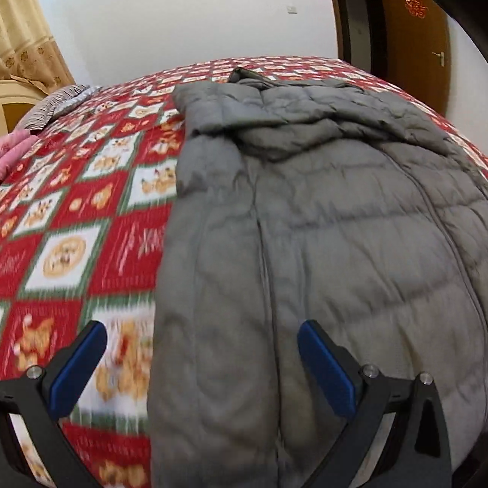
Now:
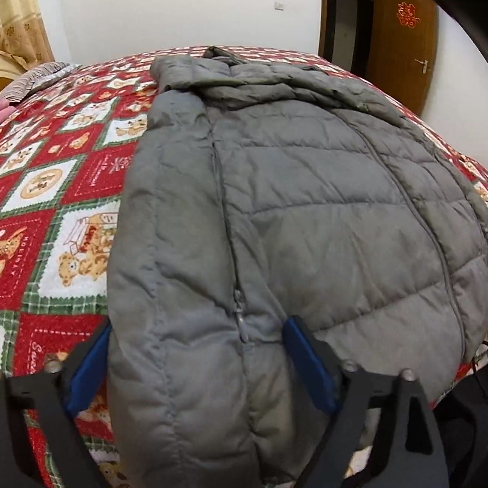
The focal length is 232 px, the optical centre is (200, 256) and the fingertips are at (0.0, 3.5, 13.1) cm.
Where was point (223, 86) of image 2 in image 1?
[261, 128]
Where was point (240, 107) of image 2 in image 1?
[284, 157]
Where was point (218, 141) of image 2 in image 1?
[264, 217]
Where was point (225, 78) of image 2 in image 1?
[261, 116]
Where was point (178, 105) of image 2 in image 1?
[210, 160]
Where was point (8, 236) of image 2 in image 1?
[36, 325]
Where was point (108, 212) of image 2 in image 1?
[141, 316]
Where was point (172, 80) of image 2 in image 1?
[200, 122]
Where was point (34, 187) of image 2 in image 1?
[57, 261]
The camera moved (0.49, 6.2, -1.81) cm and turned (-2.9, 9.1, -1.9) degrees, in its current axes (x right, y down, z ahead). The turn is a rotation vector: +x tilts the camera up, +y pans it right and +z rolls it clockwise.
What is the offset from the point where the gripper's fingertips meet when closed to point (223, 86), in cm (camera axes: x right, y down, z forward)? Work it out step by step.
Match in image 1: (261, 128)
Lens distortion: too large to triangulate
Depth by eye: about 21.2 cm
Right of the camera: about 2.6 cm
Down from the camera: about -19.4 cm
Offset = (right, down, depth) - fingertips = (2.6, -19.4, 21.2) - (0.0, 3.5, 13.1) = (2.6, -22.9, 8.1) cm
Between the fingers? no
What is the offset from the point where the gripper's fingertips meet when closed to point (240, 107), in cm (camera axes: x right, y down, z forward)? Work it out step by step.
Match in image 1: (284, 157)
Lens distortion: too large to triangulate
Depth by eye: about 20.7 cm
Right of the camera: about 4.3 cm
Down from the camera: about -15.9 cm
Offset = (right, down, depth) - fingertips = (4.3, -15.9, 20.7) - (0.0, 3.5, 13.1) = (4.3, -19.4, 7.6) cm
Between the fingers? no
